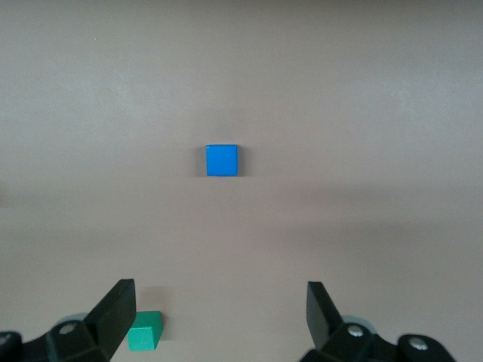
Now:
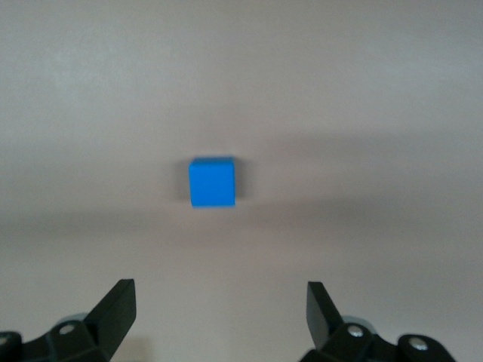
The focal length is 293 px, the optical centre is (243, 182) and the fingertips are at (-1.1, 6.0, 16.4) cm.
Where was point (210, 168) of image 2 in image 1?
[221, 148]
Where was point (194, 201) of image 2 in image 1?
[209, 171]
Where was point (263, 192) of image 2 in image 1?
[259, 171]
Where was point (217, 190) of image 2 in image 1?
[225, 163]
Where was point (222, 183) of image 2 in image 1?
[229, 158]
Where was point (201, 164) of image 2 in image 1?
[215, 146]
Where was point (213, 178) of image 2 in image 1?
[222, 155]
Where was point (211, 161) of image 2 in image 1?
[222, 146]
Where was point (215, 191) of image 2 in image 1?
[224, 164]
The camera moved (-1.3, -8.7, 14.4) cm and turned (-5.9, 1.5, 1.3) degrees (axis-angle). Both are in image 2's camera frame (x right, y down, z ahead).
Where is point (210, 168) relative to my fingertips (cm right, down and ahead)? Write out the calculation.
Match in image 1: (221, 148)
Lens distortion: small
Corrected for the turn = (221, 148) rotated by (5.9, -1.5, -1.3) degrees = (212, 117)
Parallax in y = 117 - 168 = -51 px
Pixels from centre = 117 - 182 = -65 px
Depth = (focal length · move down - pixels from centre · move ahead) / parallax = (293 · (-8.7) - (-65) · 14.4) / (-51) = (-2549.1 - (-936)) / (-51) = -1613.1 / (-51) = 31.6 cm
Right of the camera = (x - centre x) · depth / focal length = (210 - 243) · 31.6 / 293 = -3.6 cm
Down from the camera = (y - centre y) · depth / focal length = (168 - 182) · 31.6 / 293 = -1.5 cm
From the fingertips = (right, down, depth) - fingertips = (-3.6, -1.5, 31.6) - (-1.1, 6.0, 16.4) = (-2.5, -7.5, 15.2) cm
Between the fingers? no
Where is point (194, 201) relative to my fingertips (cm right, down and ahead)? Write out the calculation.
Match in image 1: (209, 171)
Lens distortion: small
Corrected for the turn = (209, 171) rotated by (5.9, -1.5, -1.3) degrees = (200, 141)
Parallax in y = 141 - 201 = -60 px
Pixels from centre = 141 - 182 = -41 px
Depth = (focal length · move down - pixels from centre · move ahead) / parallax = (293 · (-8.7) - (-41) · 14.4) / (-60) = (-2549.1 - (-590.4)) / (-60) = -1958.7 / (-60) = 32.6 cm
Right of the camera = (x - centre x) · depth / focal length = (194 - 243) · 32.6 / 293 = -5.5 cm
Down from the camera = (y - centre y) · depth / focal length = (201 - 182) · 32.6 / 293 = 2.1 cm
From the fingertips = (right, down, depth) - fingertips = (-5.5, 2.1, 32.6) - (-1.1, 6.0, 16.4) = (-4.4, -3.9, 16.2) cm
Between the fingers? no
